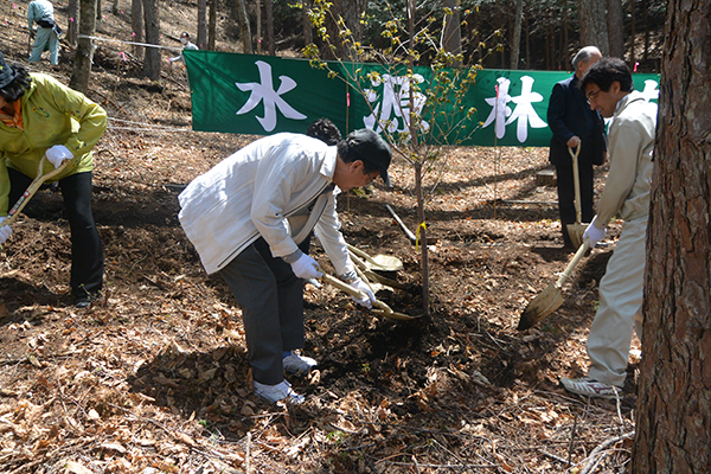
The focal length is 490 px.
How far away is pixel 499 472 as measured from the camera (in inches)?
99.1

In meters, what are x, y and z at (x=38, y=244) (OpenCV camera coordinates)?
(-2.89, 0.07, 4.47)

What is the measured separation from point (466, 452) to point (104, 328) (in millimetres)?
2627

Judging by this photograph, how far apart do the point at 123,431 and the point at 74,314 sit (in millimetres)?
1517

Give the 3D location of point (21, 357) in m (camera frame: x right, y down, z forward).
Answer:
(-2.13, 0.77, 3.12)

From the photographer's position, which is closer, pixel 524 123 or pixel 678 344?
pixel 678 344

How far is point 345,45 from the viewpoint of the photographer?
7289 mm

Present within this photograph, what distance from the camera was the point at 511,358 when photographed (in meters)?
3.67

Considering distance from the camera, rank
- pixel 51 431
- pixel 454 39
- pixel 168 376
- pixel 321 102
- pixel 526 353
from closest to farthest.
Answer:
pixel 51 431
pixel 168 376
pixel 526 353
pixel 321 102
pixel 454 39

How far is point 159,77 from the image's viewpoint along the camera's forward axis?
12078 millimetres

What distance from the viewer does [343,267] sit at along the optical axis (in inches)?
135

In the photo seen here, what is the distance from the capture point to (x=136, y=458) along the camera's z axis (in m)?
2.44

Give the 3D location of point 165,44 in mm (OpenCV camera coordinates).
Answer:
(-7574, -7668, 19516)

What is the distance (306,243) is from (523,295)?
7.76ft

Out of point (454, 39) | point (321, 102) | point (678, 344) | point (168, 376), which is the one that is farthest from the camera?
point (454, 39)

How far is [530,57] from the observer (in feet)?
59.1

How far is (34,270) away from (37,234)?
0.48 m

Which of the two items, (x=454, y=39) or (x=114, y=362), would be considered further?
(x=454, y=39)

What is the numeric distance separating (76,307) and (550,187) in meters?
7.89

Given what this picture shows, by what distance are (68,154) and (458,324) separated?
10.6 ft

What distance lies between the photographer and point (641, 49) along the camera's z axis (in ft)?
49.4

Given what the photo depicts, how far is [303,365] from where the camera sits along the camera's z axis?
341cm

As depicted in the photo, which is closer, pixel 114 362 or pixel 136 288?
pixel 114 362
